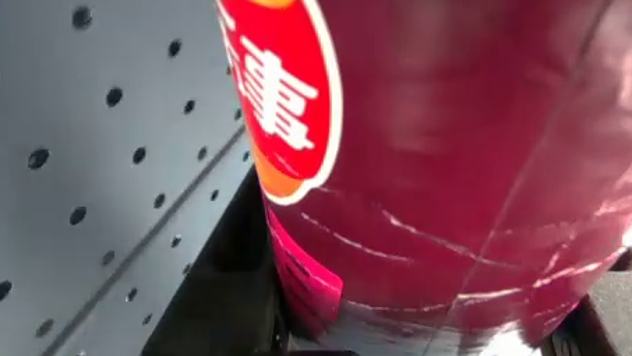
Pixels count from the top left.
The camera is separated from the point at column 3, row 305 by 12.2 cm.
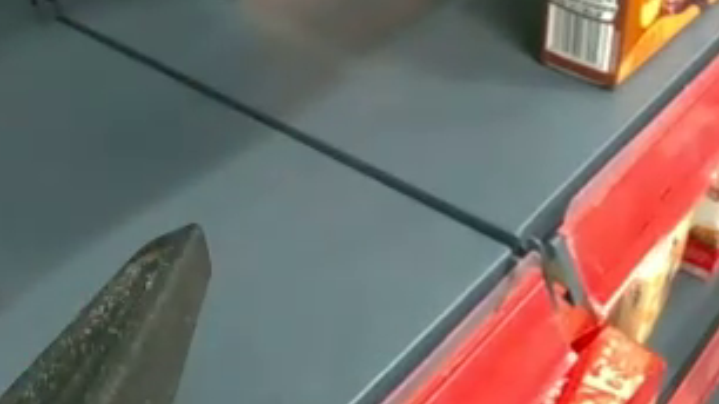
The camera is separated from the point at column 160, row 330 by 10.5 cm.
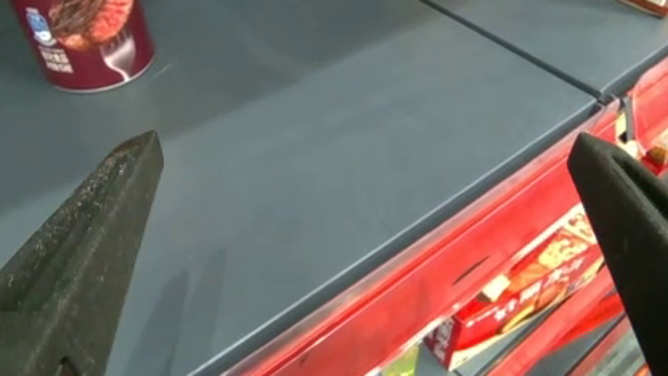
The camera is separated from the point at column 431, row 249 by 23.2 cm.
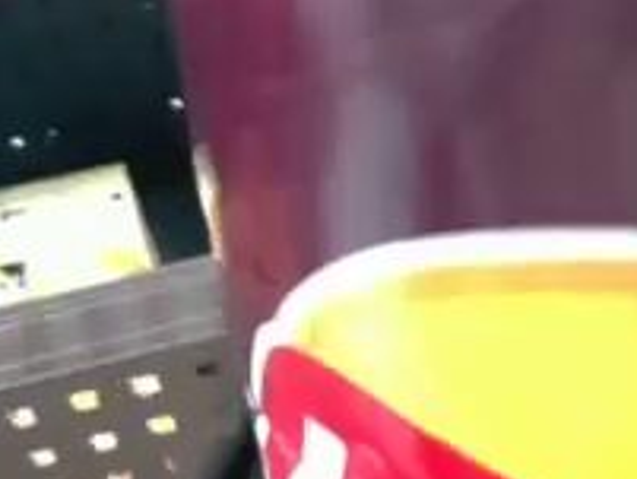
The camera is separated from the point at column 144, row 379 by 19.9 cm.
